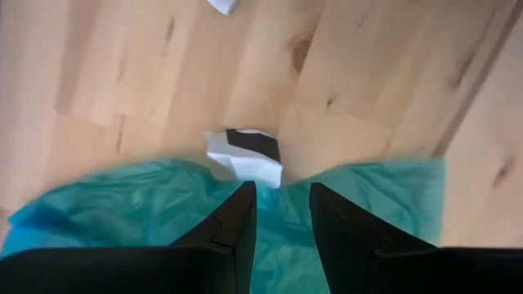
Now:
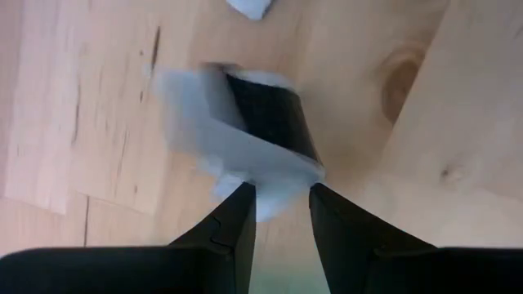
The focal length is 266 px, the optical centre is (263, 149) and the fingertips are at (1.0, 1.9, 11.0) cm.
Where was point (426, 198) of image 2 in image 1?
[319, 118]
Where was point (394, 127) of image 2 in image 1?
[299, 75]
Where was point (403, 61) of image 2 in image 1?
[303, 39]
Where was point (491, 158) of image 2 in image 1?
[353, 95]
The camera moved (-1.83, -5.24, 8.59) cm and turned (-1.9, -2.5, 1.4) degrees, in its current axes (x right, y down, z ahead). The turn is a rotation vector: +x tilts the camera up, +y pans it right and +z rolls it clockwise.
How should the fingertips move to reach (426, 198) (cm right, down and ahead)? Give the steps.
Same point in image 1: (319, 118)
Lens distortion: small
With the camera's turn undone = (319, 118) rotated by (1.9, 2.5, -1.4) degrees = (331, 107)
Shift in x = 331 - 426 = -95 px
Pixels from centre = 331 - 263 = 68 px
Depth = (focal length × move right - pixels from centre × move ahead) / shift = (266 × (-1.83) - 68 × 8.59) / (-95) = (-486.78 - 584.12) / (-95) = -1070.9 / (-95) = 11.3 cm
Right of the camera = (x - centre x) × depth / focal length = (426 - 263) × 11.3 / 266 = 6.9 cm
Down from the camera = (y - centre y) × depth / focal length = (198 - 149) × 11.3 / 266 = 2.1 cm
Offset = (right, down, depth) - fingertips = (6.9, 2.1, 11.3) - (1.0, 1.9, 11.0) = (5.9, 0.2, 0.3) cm
Would closing now pinch that exact spot? no
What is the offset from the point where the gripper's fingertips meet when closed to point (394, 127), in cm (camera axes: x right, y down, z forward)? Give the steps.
Same point in image 1: (299, 75)
Lens distortion: small
With the camera's turn undone = (299, 75) rotated by (1.9, 2.5, -1.4) degrees = (309, 64)
Shift in x = 309 - 394 = -85 px
Pixels from centre = 309 - 263 = 46 px
Depth = (focal length × move right - pixels from centre × move ahead) / shift = (266 × (-1.83) - 46 × 8.59) / (-85) = (-486.78 - 395.14) / (-85) = -881.92 / (-85) = 10.4 cm
Right of the camera = (x - centre x) × depth / focal length = (394 - 263) × 10.4 / 266 = 5.1 cm
Down from the camera = (y - centre y) × depth / focal length = (127 - 149) × 10.4 / 266 = -0.9 cm
Offset = (right, down, depth) - fingertips = (5.1, -0.9, 10.4) - (1.0, 1.9, 11.0) = (4.1, -2.8, -0.6) cm
Would closing now pinch that exact spot? no
